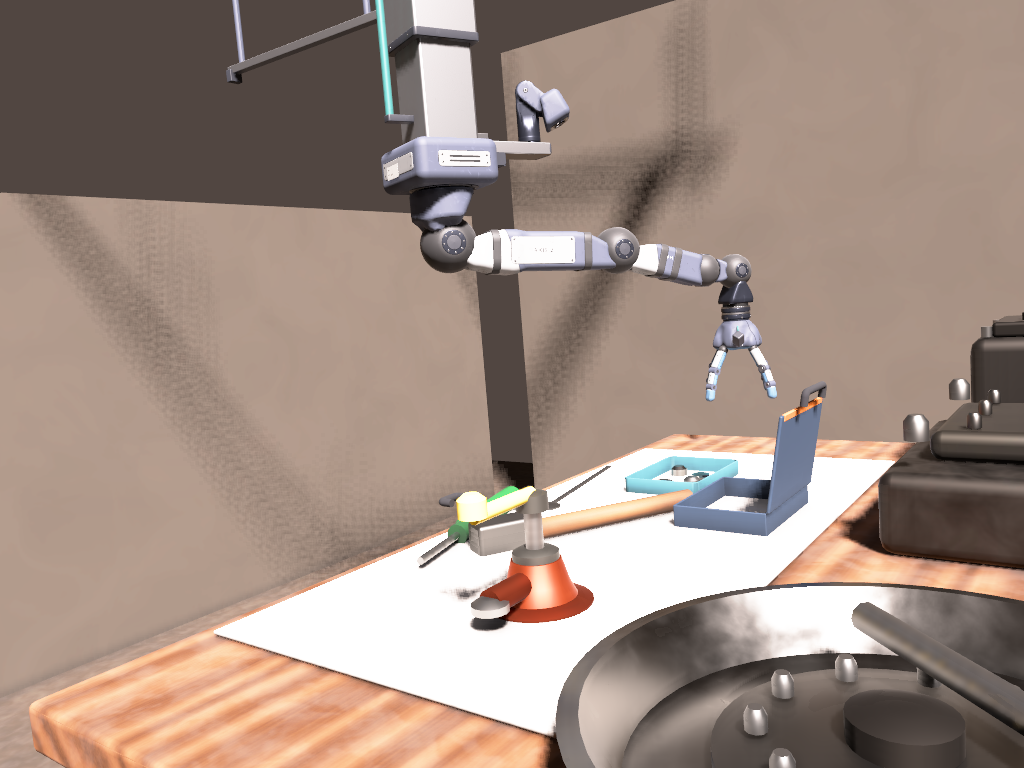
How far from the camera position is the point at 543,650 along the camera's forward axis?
0.773 meters

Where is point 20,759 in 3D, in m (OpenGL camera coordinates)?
(-1.335, -1.020, -2.227)

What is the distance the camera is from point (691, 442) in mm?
1755

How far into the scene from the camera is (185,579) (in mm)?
3137

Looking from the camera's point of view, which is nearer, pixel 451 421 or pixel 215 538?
pixel 215 538

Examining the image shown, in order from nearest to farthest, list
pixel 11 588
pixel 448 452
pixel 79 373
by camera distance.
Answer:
pixel 11 588, pixel 79 373, pixel 448 452

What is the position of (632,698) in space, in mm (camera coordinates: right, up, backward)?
(91, -238, -621)

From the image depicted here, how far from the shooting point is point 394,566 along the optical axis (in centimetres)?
105.8

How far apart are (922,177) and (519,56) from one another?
1.887 metres

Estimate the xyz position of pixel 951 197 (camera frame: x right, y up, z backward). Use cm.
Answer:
(154.9, 65.7, -289.0)

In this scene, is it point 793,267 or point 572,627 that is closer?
point 572,627

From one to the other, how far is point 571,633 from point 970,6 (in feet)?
9.550

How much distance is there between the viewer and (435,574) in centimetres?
101.4

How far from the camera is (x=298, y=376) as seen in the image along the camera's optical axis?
11.718 ft

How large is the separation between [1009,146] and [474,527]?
8.569 feet

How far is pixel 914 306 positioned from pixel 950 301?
118 mm

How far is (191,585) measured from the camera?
3158mm

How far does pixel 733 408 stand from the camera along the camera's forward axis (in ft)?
11.375

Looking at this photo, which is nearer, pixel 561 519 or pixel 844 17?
pixel 561 519

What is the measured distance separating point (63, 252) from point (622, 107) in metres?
2.290

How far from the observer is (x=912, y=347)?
3.027 m

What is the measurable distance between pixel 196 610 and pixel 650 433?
80.07 inches

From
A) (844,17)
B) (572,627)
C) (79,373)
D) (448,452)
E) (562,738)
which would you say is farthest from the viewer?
(448,452)
